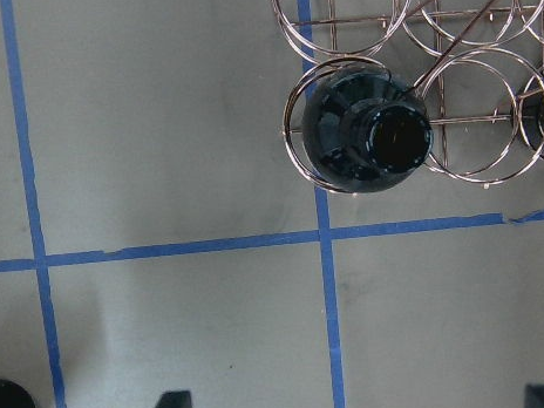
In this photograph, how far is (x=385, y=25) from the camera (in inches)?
17.17

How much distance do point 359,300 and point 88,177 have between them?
25.3 centimetres

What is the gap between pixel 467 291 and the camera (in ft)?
1.511

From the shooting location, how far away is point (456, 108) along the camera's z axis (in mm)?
443

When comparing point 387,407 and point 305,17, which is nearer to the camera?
point 305,17

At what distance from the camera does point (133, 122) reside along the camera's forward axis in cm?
46.3

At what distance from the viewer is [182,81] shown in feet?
1.497

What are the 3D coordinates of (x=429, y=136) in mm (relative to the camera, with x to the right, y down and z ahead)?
(59, -25, 200)

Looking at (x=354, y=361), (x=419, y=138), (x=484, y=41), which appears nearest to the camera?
(x=419, y=138)

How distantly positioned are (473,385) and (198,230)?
0.910 feet

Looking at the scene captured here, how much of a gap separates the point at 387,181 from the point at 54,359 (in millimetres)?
355

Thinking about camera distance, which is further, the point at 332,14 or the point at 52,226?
the point at 52,226

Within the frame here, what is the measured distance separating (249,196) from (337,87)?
0.631 feet

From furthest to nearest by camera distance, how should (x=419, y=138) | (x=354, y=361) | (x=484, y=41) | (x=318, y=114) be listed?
(x=354, y=361) > (x=484, y=41) > (x=318, y=114) > (x=419, y=138)

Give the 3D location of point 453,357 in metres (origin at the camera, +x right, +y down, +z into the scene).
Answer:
(0.159, 0.135, 0.468)

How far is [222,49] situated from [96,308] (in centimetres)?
24.6

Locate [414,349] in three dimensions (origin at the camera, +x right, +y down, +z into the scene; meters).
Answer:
(0.125, 0.128, 0.470)

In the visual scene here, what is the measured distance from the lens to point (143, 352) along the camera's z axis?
48.6cm

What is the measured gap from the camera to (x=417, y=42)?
0.427m

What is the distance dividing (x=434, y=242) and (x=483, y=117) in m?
0.113

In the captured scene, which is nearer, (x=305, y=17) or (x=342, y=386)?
(x=305, y=17)

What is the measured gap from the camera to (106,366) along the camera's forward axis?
1.607 feet

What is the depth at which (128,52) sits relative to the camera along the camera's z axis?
45.6 cm
